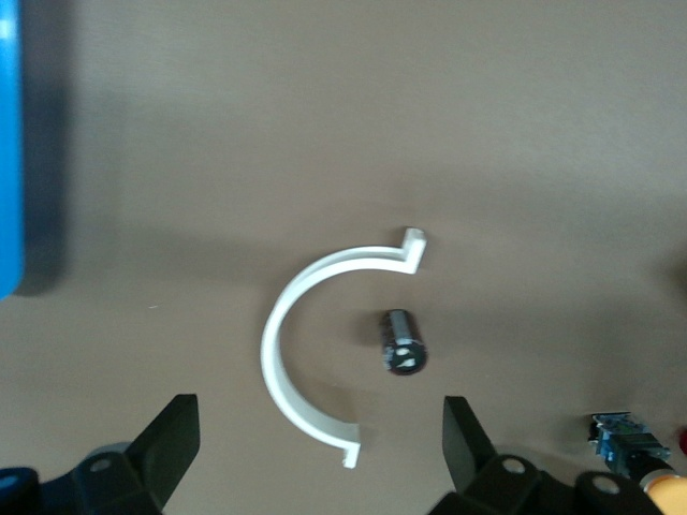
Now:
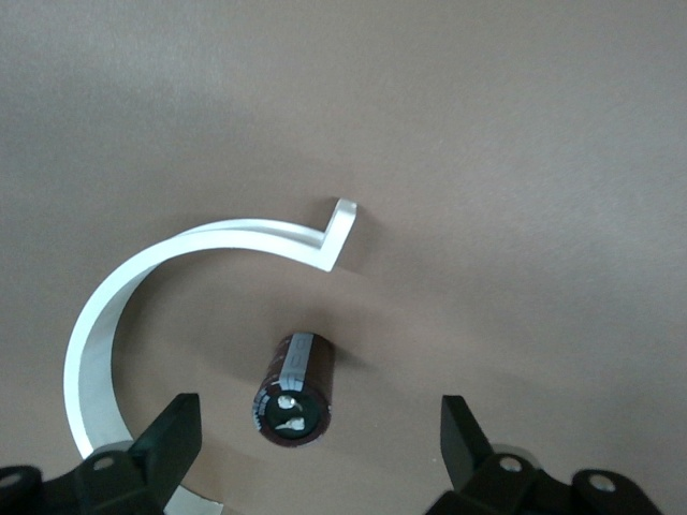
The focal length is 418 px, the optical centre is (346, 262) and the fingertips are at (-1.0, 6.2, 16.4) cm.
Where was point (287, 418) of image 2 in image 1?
[403, 360]
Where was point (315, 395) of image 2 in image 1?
[418, 344]
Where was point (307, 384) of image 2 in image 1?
[413, 339]
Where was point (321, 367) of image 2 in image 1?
[415, 328]
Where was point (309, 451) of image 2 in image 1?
[418, 377]
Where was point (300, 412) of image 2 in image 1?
[411, 355]
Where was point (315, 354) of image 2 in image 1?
[410, 322]
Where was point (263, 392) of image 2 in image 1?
[388, 348]
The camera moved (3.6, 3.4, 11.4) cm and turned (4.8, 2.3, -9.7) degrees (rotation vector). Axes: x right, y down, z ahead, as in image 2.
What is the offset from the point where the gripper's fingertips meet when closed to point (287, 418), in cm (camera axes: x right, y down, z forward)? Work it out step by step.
Same point in image 1: (403, 360)
Lens distortion: small
With the camera's turn undone = (403, 360) rotated by (-4.8, -2.3, 9.7) degrees = (367, 404)
Disparity in x = 367 - 287 = 80 px
Pixels from centre = 367 - 346 = 21 px
Depth = (focal length * move right - pixels from centre * move ahead) / disparity = (418 * 3.6 - 21 * 11.4) / 80 = (1504.8 - 239.4) / 80 = 1265.4 / 80 = 15.8 cm
Right of the camera = (x - centre x) * depth / focal length = (287 - 346) * 15.8 / 418 = -2.2 cm
Down from the camera = (y - centre y) * depth / focal length = (418 - 262) * 15.8 / 418 = 5.9 cm
Offset = (right, down, depth) - fingertips = (-2.2, 5.9, 15.8) - (-1.0, 6.2, 16.4) = (-1.2, -0.3, -0.6) cm
Between the fingers? yes
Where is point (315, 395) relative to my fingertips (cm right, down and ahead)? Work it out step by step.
Same point in image 1: (418, 344)
Lens distortion: small
With the camera's turn undone = (418, 344) rotated by (-4.8, -2.3, 9.7) degrees = (384, 390)
Disparity in x = 384 - 315 = 69 px
Pixels from centre = 384 - 346 = 38 px
Depth = (focal length * move right - pixels from centre * move ahead) / disparity = (418 * 3.6 - 38 * 11.4) / 69 = (1504.8 - 433.2) / 69 = 1071.6 / 69 = 15.5 cm
Right of the camera = (x - centre x) * depth / focal length = (315 - 346) * 15.5 / 418 = -1.1 cm
Down from the camera = (y - centre y) * depth / focal length = (395 - 262) * 15.5 / 418 = 4.9 cm
Offset = (right, down, depth) - fingertips = (-1.1, 4.9, 15.5) - (-1.0, 6.2, 16.4) = (-0.1, -1.3, -0.9) cm
Between the fingers? maybe
